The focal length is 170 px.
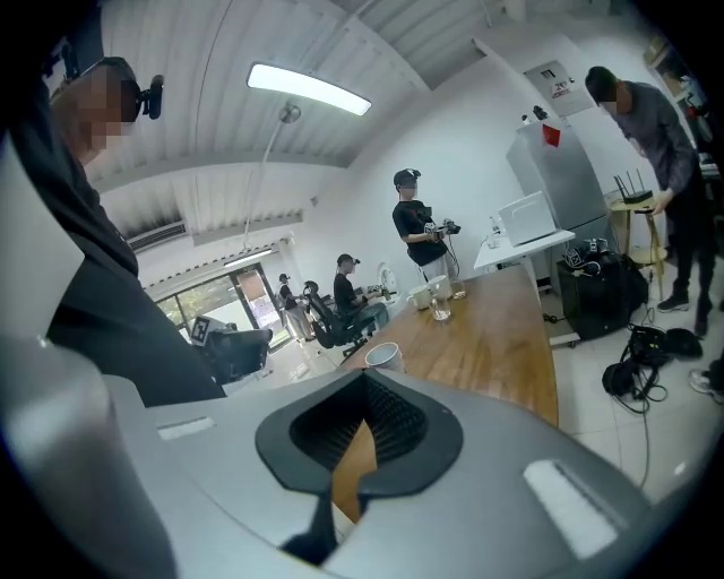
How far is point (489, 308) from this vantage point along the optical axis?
477 millimetres

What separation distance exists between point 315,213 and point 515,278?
375.7 centimetres

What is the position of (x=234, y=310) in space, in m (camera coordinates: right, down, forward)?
(-3.540, 0.728, 3.997)

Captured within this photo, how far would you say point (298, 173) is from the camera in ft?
7.908

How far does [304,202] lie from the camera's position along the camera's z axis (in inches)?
136.52

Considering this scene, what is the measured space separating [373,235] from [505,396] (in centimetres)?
267.4

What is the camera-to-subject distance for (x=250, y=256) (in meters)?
3.669

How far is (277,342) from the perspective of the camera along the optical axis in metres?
4.543

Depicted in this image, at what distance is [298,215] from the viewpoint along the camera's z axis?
383.8cm

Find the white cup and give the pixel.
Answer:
[384, 357]

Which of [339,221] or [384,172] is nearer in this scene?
[384,172]

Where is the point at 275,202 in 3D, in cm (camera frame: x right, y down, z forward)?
(-171.6, -156.5, 291.2)

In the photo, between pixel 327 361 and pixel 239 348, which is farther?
pixel 327 361

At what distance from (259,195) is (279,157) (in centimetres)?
94.1

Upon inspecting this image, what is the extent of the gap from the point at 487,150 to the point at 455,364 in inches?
84.87

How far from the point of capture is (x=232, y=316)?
392.8 centimetres

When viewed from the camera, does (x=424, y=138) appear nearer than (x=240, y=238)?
Yes

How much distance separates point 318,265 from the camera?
13.238 feet
